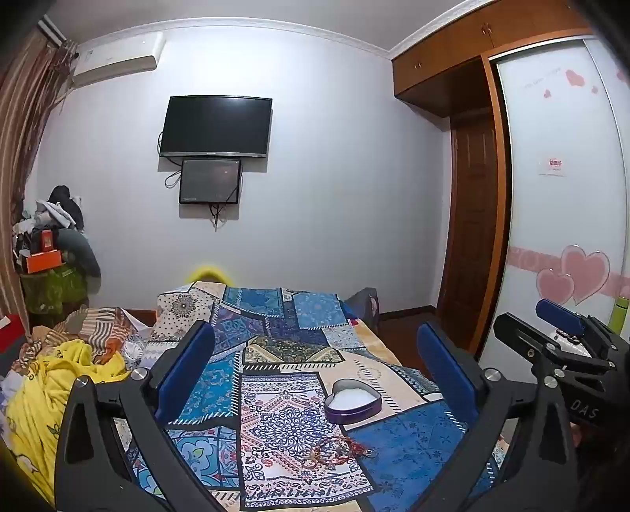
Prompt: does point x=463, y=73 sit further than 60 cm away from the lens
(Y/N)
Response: Y

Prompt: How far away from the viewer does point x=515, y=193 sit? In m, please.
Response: 0.915 m

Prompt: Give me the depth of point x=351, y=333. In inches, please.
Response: 34.4 in

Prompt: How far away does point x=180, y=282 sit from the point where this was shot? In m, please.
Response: 1.486 m

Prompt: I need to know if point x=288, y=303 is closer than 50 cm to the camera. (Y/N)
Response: N

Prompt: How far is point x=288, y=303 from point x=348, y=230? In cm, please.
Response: 97.8 cm

